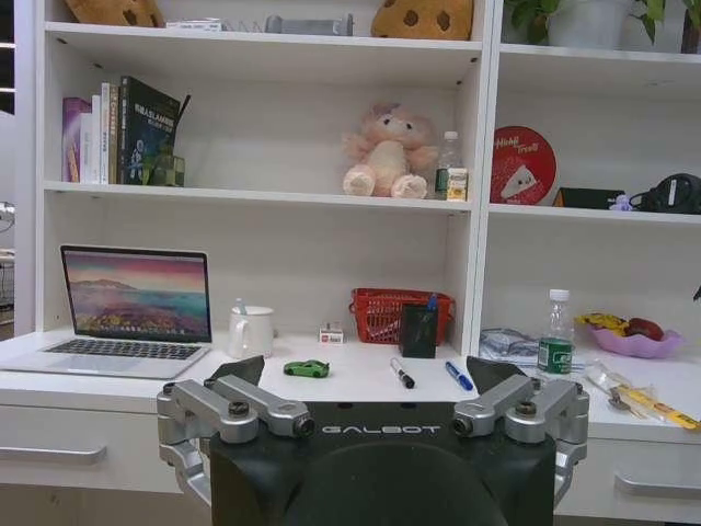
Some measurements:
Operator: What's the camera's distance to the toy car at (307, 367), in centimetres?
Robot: Estimated at 76.4 centimetres.
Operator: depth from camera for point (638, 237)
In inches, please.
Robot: Approximately 46.0 inches.
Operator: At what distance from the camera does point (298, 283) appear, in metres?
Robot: The camera is 1.194 metres from point (298, 283).
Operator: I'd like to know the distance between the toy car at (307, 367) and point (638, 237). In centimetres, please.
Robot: roughly 100.1 centimetres
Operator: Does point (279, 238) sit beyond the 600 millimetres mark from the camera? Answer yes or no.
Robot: yes
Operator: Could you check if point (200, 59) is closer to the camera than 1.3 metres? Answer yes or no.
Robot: yes
